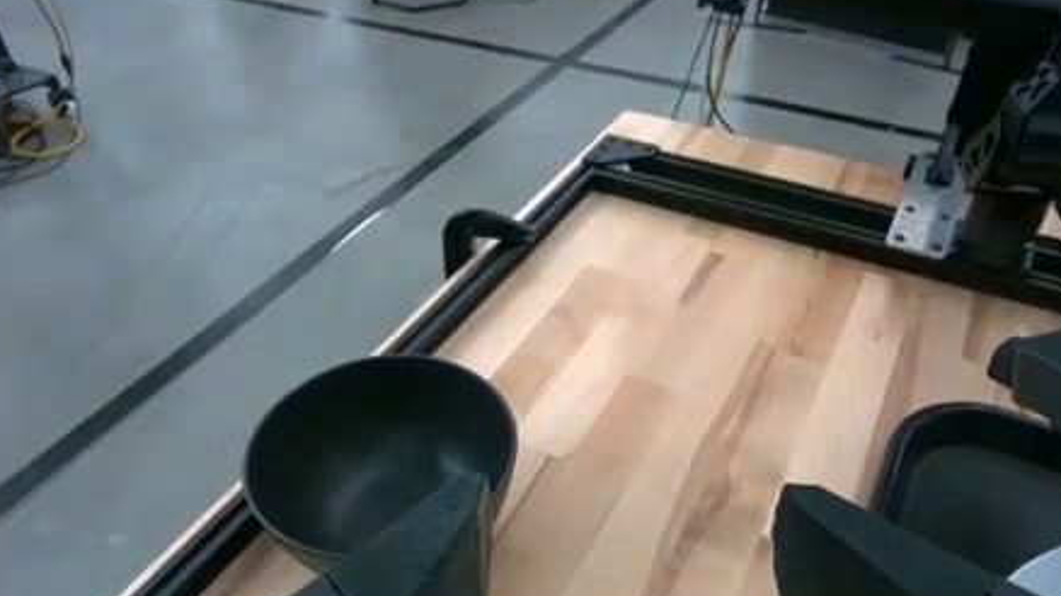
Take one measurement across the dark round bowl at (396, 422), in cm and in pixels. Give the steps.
Physical size ~ 14.9 cm
Edge pixels: (248, 493), (509, 410)
Size in the image = sqrt((509 - 248)**2 + (493 - 410)**2) = 274 px
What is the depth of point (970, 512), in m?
0.486
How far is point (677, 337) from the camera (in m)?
0.611
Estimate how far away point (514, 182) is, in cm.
242.4
